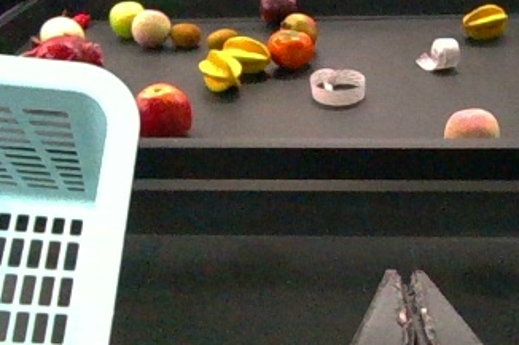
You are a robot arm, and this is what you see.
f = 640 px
Along where the gripper points, the separation between its tips and the basket @ (97, 231) is 0.18 m.
